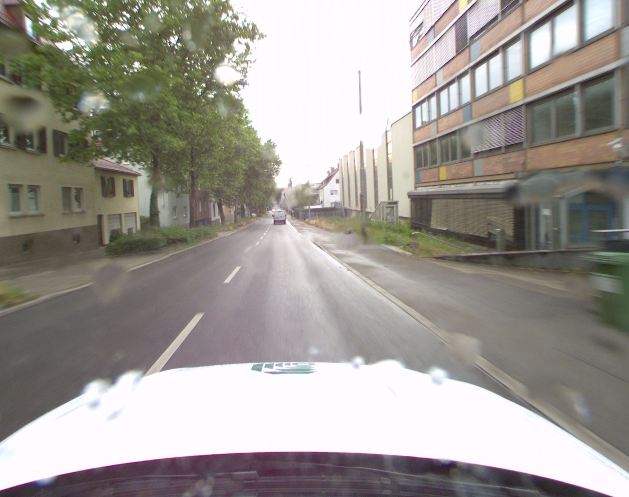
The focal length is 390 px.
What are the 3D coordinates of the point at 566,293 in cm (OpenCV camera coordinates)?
(452, 77, 764)

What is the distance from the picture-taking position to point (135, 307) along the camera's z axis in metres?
6.62

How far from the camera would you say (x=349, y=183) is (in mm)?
63058

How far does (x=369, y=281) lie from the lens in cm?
904

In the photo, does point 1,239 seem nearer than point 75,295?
No

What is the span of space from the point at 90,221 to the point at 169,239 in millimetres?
8655

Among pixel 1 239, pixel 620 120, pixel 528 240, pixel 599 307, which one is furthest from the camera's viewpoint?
pixel 528 240

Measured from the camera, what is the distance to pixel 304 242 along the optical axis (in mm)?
22419

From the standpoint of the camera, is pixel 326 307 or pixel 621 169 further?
pixel 621 169

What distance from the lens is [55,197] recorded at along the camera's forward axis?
18.9 m

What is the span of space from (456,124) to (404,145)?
1040 centimetres

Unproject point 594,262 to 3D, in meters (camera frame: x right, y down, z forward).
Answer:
(3.51, 0.15, 5.34)

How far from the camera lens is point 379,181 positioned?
45243mm

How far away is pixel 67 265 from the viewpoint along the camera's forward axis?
569 inches

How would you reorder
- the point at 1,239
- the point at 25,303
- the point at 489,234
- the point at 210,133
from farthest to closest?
the point at 210,133 → the point at 489,234 → the point at 1,239 → the point at 25,303

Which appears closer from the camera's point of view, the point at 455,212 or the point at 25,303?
the point at 25,303

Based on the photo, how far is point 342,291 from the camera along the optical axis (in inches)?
320

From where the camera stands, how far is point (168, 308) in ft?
21.4

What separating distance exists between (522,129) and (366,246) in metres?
9.32

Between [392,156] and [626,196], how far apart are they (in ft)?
87.0

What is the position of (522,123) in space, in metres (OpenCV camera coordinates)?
(9.65, -5.84, 18.86)

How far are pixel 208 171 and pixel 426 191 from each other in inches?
641

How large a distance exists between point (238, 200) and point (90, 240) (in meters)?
36.9
